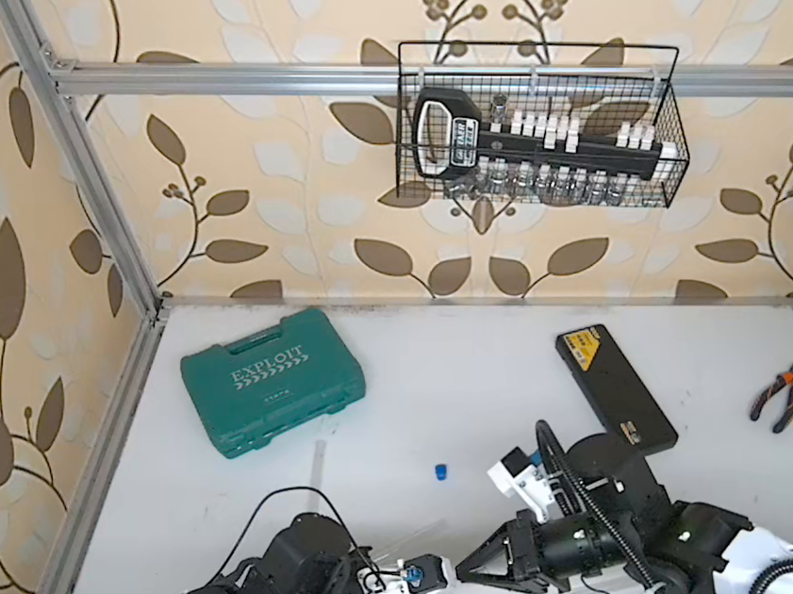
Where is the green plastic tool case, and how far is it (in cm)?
(249, 389), 104.8 cm
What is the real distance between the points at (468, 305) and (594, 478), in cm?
68.1
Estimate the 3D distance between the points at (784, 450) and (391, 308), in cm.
66.8
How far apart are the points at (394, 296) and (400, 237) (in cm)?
13.4
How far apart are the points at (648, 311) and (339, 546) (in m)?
0.81
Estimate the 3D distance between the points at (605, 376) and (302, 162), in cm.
57.6
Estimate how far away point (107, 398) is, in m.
1.16
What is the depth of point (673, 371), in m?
1.12
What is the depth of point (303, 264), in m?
1.20
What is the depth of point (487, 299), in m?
1.27
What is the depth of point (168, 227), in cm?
114.3
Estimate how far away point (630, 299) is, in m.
1.27
